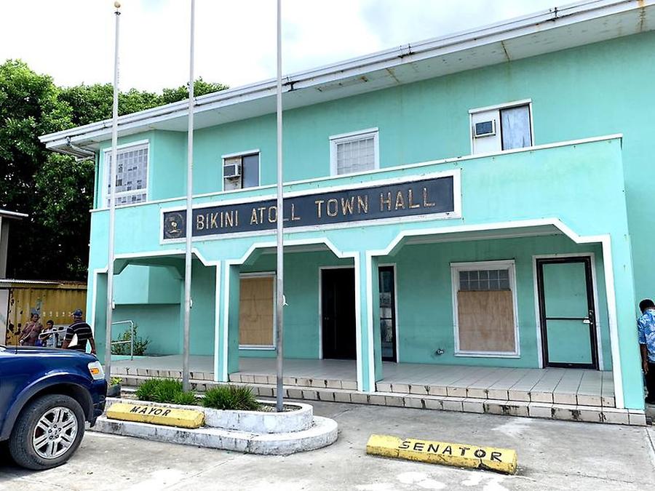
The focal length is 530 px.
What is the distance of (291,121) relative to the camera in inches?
521

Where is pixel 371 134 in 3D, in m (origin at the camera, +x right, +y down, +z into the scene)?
(1.01, -2.56, 12.17)

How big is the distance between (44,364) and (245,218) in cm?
540

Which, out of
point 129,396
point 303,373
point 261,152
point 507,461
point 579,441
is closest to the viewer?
point 507,461

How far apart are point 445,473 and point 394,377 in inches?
171

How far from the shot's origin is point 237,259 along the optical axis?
10680 mm

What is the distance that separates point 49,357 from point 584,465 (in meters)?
6.02

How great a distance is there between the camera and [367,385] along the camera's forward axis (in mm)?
9172

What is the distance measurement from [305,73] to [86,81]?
13.5 meters

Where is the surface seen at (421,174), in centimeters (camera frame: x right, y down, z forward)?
(162, -121, 908)

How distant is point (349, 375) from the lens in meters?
10.1

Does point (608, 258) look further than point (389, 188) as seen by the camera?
No

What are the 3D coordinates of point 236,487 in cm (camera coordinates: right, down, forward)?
(-88, 236, 515)

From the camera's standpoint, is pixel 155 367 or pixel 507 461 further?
pixel 155 367

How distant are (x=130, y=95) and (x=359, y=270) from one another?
55.5ft

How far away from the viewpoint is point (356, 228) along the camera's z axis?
959 cm

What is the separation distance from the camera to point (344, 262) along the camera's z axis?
12.9 meters

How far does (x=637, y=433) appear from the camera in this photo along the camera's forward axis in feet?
22.7

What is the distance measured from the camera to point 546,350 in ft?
34.2

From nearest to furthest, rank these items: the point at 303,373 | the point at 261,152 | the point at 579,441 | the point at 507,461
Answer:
the point at 507,461 < the point at 579,441 < the point at 303,373 < the point at 261,152

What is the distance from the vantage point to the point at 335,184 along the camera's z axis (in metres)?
9.95

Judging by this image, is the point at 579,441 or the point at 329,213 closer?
the point at 579,441

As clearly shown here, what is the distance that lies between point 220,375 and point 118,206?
493 centimetres
